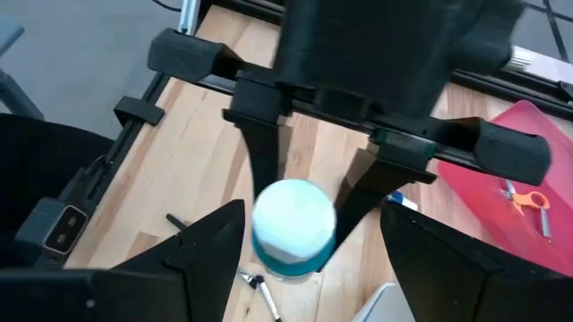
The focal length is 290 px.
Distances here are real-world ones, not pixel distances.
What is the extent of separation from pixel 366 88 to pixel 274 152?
0.225 ft

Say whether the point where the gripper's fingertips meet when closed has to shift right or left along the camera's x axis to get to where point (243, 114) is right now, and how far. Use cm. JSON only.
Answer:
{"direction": "left", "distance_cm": 3.0}

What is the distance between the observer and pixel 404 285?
0.088 meters

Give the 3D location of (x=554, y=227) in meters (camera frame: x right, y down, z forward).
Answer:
(0.412, 0.101, 0.443)

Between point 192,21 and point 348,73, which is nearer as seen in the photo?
point 348,73

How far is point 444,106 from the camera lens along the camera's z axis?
516 millimetres

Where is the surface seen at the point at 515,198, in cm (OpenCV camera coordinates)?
(35.6, 5.6, 44.9)

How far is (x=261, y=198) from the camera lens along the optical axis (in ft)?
0.326

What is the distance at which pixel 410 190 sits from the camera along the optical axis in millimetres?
426

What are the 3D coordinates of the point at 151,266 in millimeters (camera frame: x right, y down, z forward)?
(-28, 22, 60)

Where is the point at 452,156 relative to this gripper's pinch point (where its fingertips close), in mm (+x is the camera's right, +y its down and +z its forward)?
(64, -21, 20)

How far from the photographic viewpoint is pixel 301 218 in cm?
9.7

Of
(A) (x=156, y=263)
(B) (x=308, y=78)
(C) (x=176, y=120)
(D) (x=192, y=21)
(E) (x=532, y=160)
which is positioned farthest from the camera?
(D) (x=192, y=21)

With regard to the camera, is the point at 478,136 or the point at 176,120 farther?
the point at 176,120

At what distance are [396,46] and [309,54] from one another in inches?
0.89

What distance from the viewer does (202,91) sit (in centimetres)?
43.4

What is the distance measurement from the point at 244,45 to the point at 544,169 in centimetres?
46.1

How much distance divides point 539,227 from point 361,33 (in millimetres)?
532

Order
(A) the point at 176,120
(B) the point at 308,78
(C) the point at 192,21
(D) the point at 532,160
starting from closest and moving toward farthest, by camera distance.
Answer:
(B) the point at 308,78
(D) the point at 532,160
(A) the point at 176,120
(C) the point at 192,21

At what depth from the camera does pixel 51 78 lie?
1.390m

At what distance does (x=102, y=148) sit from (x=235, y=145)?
0.340 m

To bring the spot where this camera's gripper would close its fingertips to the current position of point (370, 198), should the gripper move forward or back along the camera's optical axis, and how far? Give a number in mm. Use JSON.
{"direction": "forward", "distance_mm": 33}

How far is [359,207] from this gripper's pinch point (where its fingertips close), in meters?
0.043

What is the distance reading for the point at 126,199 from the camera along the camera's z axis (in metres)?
0.345

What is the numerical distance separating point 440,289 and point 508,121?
20.34 inches

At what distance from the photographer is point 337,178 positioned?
411 mm

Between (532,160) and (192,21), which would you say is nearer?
(532,160)
